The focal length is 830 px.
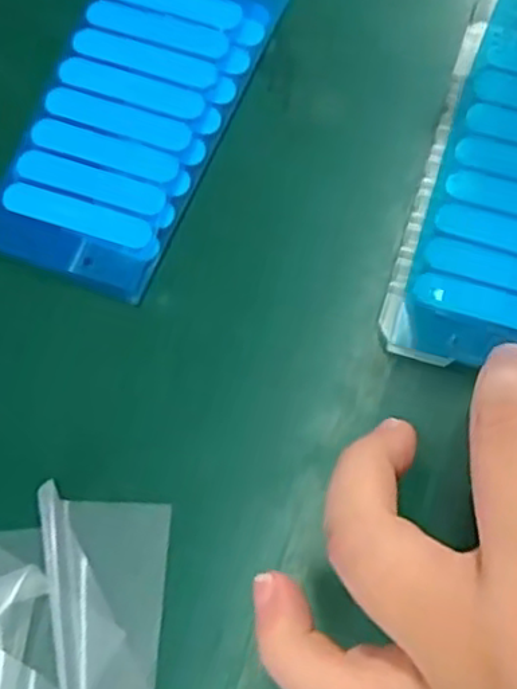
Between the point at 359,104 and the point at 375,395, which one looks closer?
the point at 375,395

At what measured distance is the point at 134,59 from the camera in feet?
0.959

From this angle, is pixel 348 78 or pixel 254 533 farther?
pixel 348 78

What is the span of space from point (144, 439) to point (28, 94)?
12.6cm

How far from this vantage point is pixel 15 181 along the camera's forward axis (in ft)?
0.944

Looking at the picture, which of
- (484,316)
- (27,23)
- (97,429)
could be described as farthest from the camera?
(27,23)

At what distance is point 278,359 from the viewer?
0.262 metres

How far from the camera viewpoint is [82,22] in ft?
0.982

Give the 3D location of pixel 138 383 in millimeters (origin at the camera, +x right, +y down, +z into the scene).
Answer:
(-36, 12, 268)

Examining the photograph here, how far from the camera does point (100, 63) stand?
294 mm

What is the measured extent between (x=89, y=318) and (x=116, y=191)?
0.043 m

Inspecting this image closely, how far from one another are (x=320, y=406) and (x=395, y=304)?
0.039 metres

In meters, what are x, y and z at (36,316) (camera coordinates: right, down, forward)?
(-0.069, -0.009, 0.279)

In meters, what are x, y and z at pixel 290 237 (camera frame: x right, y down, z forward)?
(0.011, -0.035, 0.274)

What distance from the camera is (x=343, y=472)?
7.56 inches

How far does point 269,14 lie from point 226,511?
6.66 inches

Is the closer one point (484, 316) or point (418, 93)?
point (484, 316)

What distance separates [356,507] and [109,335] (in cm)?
11.9

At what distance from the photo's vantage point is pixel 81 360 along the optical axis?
0.273 meters

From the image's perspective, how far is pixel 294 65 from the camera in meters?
0.286

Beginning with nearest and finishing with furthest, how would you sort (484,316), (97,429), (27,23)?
(484,316)
(97,429)
(27,23)

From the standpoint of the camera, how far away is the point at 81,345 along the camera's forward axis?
274mm

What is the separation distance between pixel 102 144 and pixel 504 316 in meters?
0.144
